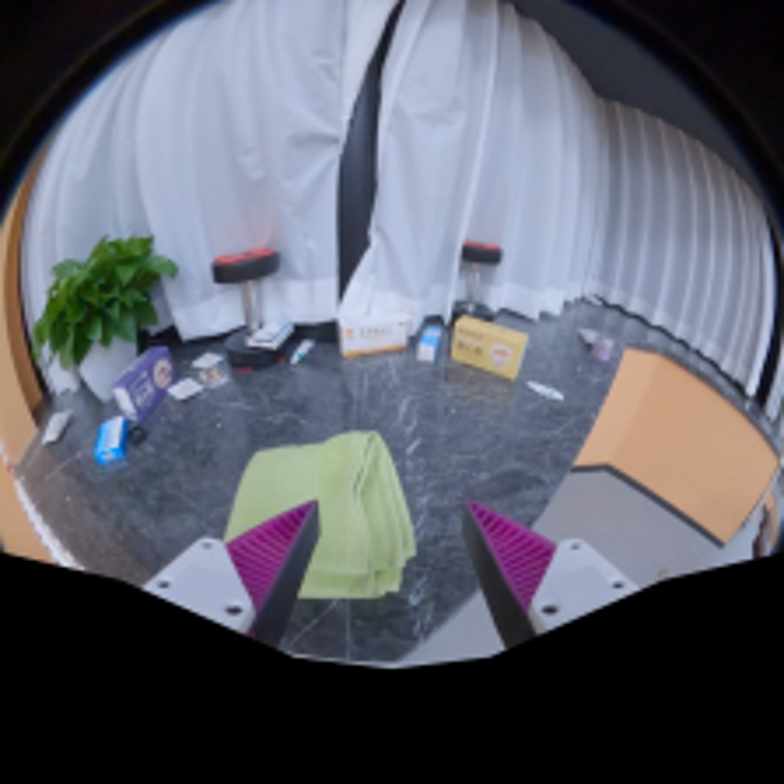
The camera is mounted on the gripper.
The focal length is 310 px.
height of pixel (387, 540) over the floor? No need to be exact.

about 0.04 meters

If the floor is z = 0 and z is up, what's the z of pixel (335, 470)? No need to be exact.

about 0.08 meters

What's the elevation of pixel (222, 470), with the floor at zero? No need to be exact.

about 0.00 meters

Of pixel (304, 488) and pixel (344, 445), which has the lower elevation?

pixel (304, 488)

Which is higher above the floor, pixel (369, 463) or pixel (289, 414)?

pixel (369, 463)

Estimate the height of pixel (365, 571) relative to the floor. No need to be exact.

about 0.04 meters

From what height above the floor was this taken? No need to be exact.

about 0.35 meters

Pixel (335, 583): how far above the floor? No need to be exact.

about 0.03 meters

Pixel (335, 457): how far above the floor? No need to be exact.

about 0.08 meters

